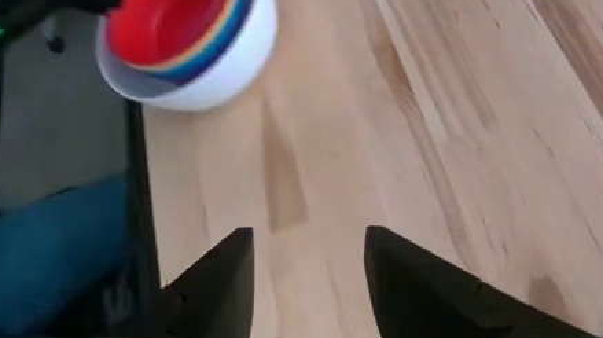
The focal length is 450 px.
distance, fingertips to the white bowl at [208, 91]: 25.5 centimeters
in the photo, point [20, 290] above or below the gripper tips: below
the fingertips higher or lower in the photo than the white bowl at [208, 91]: lower
